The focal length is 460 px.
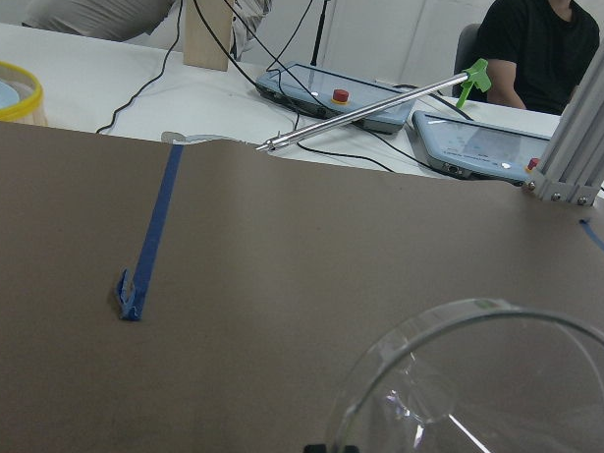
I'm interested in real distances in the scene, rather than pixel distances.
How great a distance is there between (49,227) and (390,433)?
9.87 inches

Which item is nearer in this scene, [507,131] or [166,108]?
[166,108]

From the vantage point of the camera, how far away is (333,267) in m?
0.33

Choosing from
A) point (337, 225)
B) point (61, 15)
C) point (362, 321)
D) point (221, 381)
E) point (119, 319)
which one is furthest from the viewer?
point (61, 15)

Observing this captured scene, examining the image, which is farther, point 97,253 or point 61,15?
point 61,15

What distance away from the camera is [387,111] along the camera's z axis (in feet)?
2.73

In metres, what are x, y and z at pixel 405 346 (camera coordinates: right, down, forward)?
(0.040, 0.047, 0.179)

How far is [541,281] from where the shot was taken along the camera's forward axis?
0.37 meters

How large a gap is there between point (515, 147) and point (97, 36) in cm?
101.2

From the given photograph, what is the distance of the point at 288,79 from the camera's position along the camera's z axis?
0.88 m

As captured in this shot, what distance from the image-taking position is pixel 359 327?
0.931 ft

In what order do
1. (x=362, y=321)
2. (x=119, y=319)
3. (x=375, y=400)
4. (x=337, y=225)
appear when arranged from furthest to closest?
(x=337, y=225) → (x=362, y=321) → (x=119, y=319) → (x=375, y=400)

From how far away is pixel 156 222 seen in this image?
0.33 m

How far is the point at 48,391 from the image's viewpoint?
21.1 cm

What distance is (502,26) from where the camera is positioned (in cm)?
128.1

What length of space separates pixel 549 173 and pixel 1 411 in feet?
1.62

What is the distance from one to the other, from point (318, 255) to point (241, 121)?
483 mm

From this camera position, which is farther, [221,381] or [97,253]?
[97,253]

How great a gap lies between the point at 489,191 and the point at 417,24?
5.257ft

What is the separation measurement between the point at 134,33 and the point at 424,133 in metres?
0.84

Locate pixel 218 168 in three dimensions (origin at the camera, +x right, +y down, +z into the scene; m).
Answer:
(-0.076, -0.053, 0.414)

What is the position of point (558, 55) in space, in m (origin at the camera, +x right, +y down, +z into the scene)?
(0.750, -0.500, 1.333)

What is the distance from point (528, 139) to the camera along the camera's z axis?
87.7 centimetres
